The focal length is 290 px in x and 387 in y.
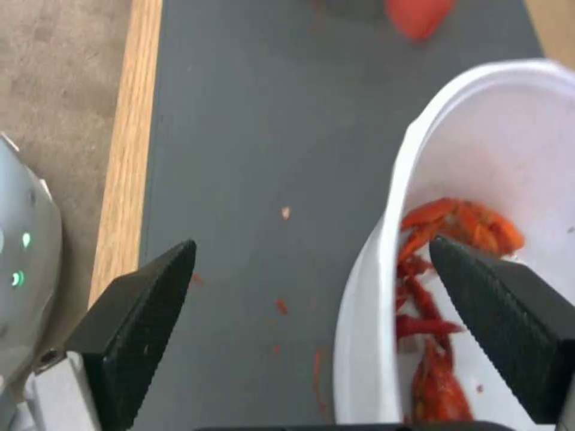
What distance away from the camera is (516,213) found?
0.661ft

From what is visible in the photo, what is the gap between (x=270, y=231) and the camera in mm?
187

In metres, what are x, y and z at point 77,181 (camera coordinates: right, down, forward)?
(-0.655, -0.081, 0.888)

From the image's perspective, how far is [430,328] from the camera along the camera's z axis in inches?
6.83

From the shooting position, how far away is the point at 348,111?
0.763 feet

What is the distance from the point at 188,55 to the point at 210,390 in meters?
0.168

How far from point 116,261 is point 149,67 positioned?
10.2 cm

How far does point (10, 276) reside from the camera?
0.637m

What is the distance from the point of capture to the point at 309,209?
19.9 centimetres

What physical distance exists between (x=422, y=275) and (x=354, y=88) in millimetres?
124

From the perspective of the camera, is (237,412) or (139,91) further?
(139,91)

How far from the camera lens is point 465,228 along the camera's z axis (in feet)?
0.660

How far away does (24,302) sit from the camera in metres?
0.678

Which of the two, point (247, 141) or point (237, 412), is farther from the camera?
point (247, 141)

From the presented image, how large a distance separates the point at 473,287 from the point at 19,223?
0.880 meters

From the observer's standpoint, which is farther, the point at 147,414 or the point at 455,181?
the point at 455,181

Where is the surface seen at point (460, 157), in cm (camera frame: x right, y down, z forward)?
(10.3, -2.7, 17.7)

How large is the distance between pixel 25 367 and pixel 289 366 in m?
0.924

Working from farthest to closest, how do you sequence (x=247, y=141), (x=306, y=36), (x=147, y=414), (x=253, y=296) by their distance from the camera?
(x=306, y=36) > (x=247, y=141) > (x=253, y=296) > (x=147, y=414)

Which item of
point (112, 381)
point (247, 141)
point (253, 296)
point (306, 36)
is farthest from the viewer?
point (306, 36)

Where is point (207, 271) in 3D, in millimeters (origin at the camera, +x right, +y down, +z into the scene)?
(-48, 24, 170)

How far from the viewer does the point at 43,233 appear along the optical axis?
0.723 meters

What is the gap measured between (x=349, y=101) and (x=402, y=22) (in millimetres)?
90
